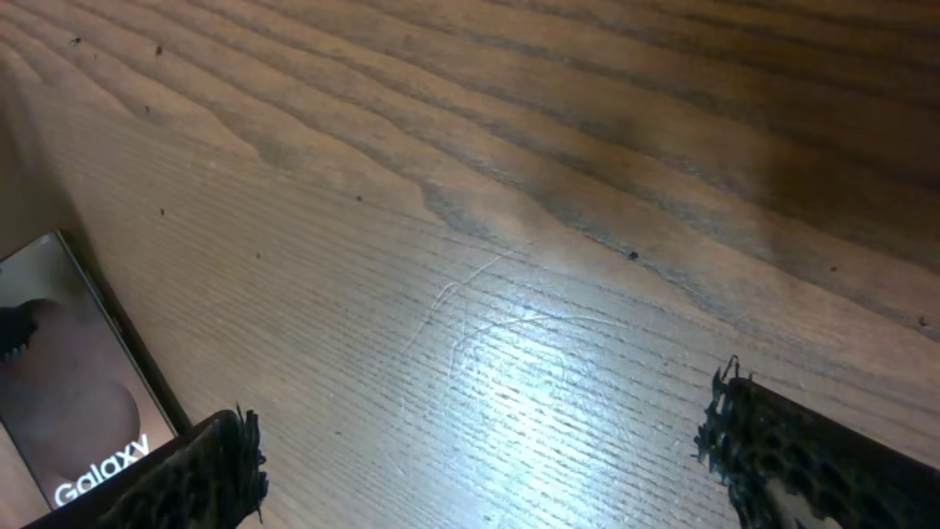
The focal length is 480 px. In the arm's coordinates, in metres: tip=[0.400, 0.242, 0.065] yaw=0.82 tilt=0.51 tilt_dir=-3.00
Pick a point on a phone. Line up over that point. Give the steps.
Phone: at (85, 416)
Spot straight below the gripper: (551, 342)
Gap right in the picture ≈ -0.249 m
Gap up in the picture ≈ -0.068 m
Picture right, in the arm's axes = (cos(yaw), sin(yaw)) = (cos(0.82), sin(0.82)) = (0.682, 0.731)
Picture up, in the arm's axes = (-sin(yaw), cos(yaw)) = (-0.731, 0.682)
Move = gap right × picture right + gap up × picture up = -0.249 × (0.682, 0.731) + (-0.068) × (-0.731, 0.682) = (-0.120, -0.228) m
Target = tip + move = (0.400, 0.242) + (-0.120, -0.228) = (0.280, 0.014) m
Distance to move = √((-0.120)² + (-0.228)²) = 0.258 m
Lined up before the move (within 0.02 m)? 0.258 ≥ 0.02, so no
